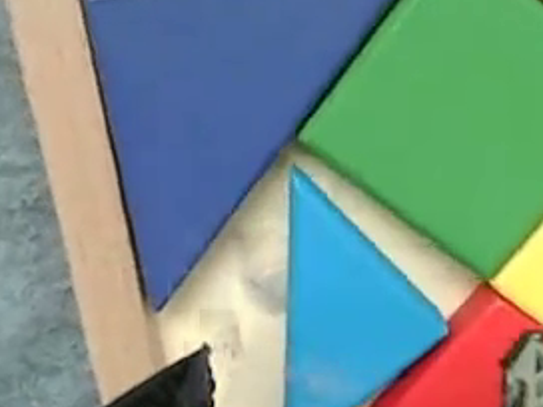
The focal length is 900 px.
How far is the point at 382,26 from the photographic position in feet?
0.412

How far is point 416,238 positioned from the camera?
0.139 meters

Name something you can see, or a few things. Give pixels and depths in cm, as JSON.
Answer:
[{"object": "wooden tray", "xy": [86, 166], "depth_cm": 13.1}]

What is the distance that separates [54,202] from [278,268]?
0.035 metres

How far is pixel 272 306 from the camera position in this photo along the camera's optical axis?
14.2 cm

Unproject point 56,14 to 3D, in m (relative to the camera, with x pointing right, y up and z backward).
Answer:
(-0.030, 0.026, -0.126)

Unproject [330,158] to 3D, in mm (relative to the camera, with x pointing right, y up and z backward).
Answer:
(8, 6, -130)

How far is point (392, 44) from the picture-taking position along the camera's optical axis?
0.412ft

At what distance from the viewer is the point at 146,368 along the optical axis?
5.51 inches

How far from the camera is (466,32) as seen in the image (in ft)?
0.410

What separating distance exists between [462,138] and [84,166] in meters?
0.054

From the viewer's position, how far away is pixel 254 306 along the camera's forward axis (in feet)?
0.467

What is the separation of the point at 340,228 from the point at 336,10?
0.104 feet

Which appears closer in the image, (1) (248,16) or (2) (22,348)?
(1) (248,16)

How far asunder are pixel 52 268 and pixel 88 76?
3.3 cm

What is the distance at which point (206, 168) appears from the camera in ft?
0.430
